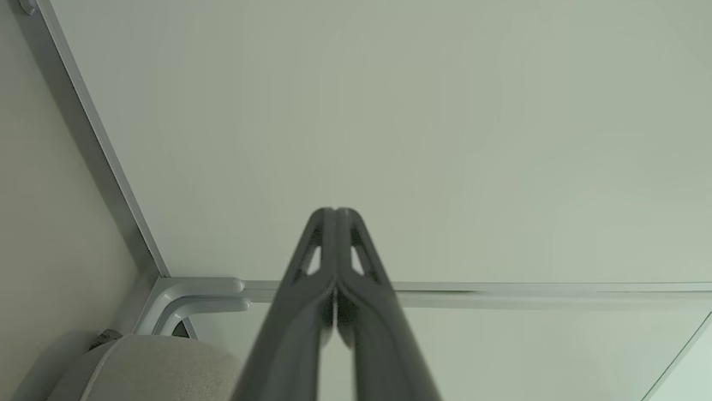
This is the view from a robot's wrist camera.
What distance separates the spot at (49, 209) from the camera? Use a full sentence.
The camera is separated from the spot at (49, 209) by 620 mm.

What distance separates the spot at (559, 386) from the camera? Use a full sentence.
The camera is separated from the spot at (559, 386) by 1069 mm.

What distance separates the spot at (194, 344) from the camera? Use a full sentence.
The camera is separated from the spot at (194, 344) by 638 mm.

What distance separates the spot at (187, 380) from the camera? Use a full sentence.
The camera is separated from the spot at (187, 380) by 572 mm.

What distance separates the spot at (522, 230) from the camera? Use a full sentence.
The camera is separated from the spot at (522, 230) by 752 mm.

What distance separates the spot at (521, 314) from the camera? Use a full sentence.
The camera is separated from the spot at (521, 314) by 899 mm.

